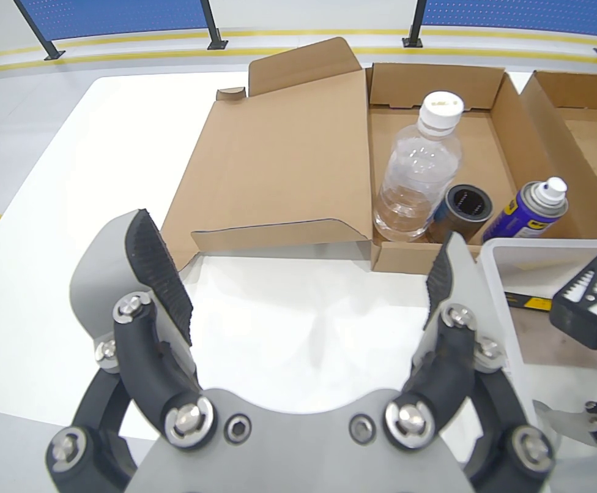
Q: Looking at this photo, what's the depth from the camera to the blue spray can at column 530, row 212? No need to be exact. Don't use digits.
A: Eleven inches
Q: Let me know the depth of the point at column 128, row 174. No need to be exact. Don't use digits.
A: Eighteen inches
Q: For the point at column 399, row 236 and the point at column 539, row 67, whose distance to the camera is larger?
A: The point at column 539, row 67
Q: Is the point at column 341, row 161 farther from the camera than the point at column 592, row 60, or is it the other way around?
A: The point at column 592, row 60
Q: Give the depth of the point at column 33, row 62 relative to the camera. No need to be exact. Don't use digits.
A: Eighty-eight inches
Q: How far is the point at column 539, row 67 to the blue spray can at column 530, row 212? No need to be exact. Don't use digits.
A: Ninety-four inches
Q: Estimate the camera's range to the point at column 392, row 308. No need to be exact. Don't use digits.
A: Thirteen inches
